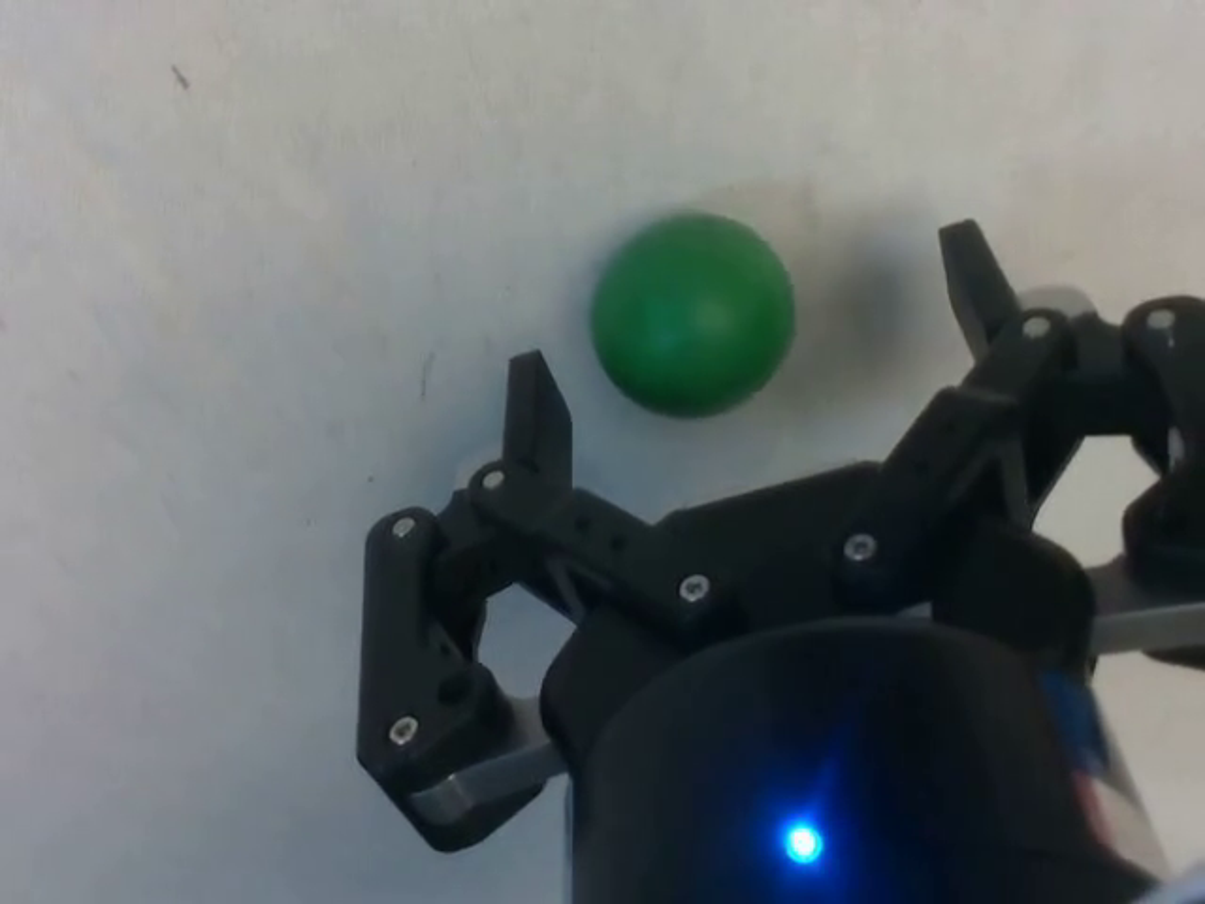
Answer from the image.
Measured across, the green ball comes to 4.1 centimeters.
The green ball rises 3.9 centimeters from the table.
